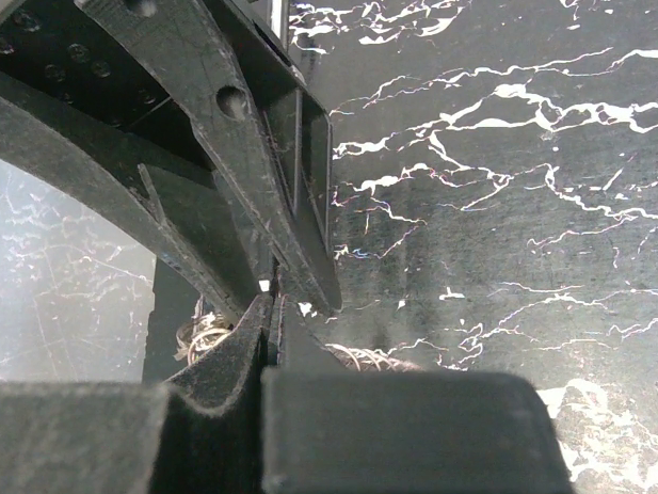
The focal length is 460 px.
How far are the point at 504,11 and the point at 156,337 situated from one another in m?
0.394

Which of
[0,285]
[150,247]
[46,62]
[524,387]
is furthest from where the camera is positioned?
[0,285]

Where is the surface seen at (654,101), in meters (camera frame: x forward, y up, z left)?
(0.317, 0.096, -0.214)

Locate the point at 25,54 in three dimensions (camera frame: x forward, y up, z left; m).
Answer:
(0.115, 0.050, 0.080)

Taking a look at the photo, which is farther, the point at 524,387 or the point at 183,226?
the point at 183,226

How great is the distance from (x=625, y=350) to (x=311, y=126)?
0.235 meters

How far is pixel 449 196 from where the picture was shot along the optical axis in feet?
1.133

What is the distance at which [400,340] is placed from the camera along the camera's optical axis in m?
0.328

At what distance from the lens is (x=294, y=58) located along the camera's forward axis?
0.434 metres

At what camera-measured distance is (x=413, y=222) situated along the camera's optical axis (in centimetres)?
34.9

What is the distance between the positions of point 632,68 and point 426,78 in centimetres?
14.0

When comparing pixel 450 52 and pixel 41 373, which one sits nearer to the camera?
pixel 450 52

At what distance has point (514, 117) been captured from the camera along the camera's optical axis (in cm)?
34.6

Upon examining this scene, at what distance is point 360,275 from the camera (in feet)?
1.151

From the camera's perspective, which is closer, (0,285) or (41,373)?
(41,373)

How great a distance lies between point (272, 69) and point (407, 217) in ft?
0.710

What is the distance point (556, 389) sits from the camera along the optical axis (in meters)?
0.289

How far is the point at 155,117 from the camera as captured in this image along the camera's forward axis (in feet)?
0.505

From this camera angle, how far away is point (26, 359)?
17.52 inches

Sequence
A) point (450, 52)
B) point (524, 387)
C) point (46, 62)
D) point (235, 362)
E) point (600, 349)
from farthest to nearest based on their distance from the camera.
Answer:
point (450, 52) > point (600, 349) > point (46, 62) > point (235, 362) > point (524, 387)

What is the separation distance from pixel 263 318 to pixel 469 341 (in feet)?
0.750

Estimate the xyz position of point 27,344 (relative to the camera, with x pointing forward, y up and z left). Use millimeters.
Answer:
(450, -100, 309)

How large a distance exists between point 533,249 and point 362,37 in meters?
0.236
